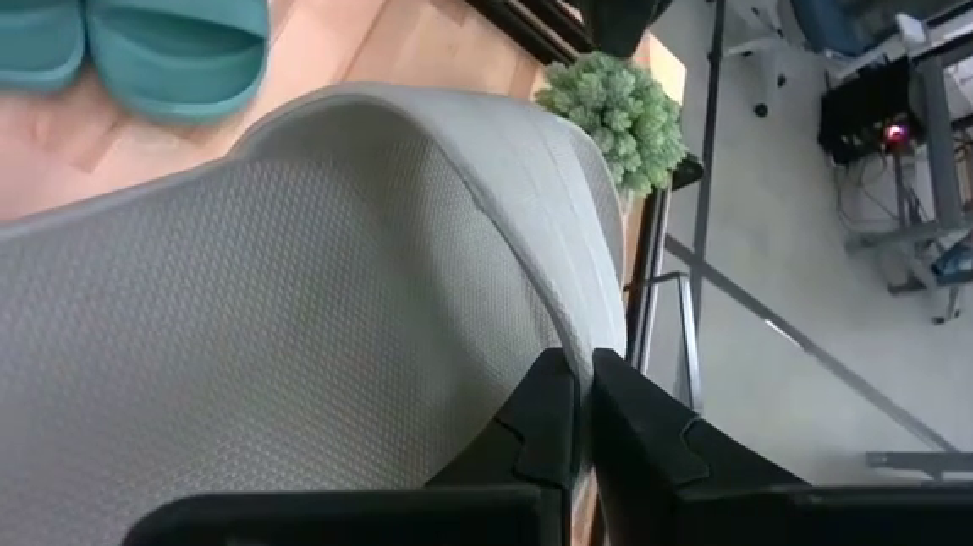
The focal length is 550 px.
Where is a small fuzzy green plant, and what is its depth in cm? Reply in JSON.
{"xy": [603, 93], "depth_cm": 45.7}
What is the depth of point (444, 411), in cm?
13.6
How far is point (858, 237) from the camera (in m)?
3.28
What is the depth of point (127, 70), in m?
0.34
